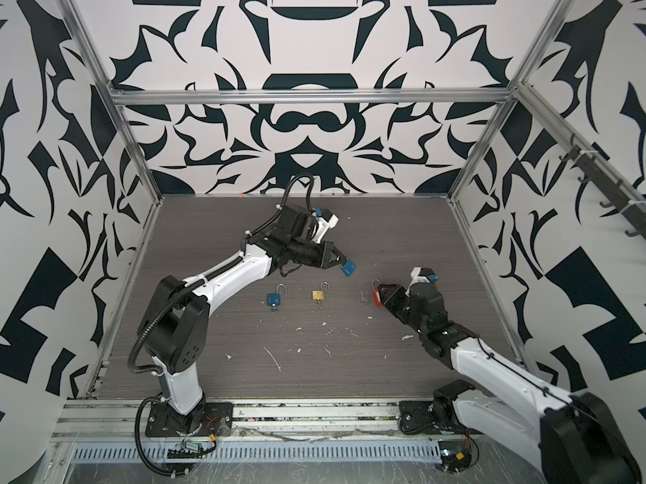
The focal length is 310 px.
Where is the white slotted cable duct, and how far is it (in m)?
(260, 451), 0.716 m
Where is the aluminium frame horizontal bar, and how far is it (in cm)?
(493, 96), 96.5 cm
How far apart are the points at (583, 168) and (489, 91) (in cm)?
37.7
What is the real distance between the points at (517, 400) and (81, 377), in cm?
98.1
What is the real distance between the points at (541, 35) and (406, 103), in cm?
35.5
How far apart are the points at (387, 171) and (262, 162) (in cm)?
48.1
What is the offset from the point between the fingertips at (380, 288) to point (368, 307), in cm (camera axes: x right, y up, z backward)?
-1.9, -6.8, -6.3
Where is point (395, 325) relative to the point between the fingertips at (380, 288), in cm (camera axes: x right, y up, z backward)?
5.2, -11.3, -3.0
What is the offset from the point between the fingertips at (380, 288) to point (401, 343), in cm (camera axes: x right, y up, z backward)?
5.8, -15.2, 0.1
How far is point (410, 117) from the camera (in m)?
1.03
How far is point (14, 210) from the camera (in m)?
0.64
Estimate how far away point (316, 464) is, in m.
0.70
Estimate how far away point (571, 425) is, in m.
0.41
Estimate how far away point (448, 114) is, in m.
1.03
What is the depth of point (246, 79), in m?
0.93
